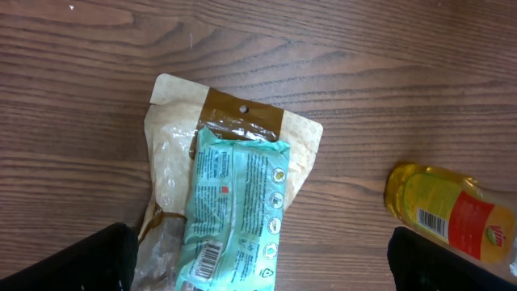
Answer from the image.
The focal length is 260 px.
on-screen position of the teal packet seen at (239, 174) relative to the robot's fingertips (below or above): above
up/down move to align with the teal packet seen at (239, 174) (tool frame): down 35 mm
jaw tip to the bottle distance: 197 mm
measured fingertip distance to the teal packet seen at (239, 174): 107 mm
